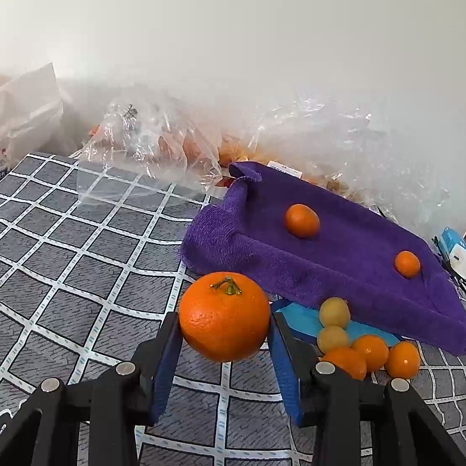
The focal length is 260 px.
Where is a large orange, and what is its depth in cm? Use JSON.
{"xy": [225, 317], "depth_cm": 10.0}
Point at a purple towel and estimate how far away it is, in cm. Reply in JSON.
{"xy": [334, 256], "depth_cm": 27.9}
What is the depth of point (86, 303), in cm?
15.3
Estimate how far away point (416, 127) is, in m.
0.393
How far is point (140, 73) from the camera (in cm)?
39.6
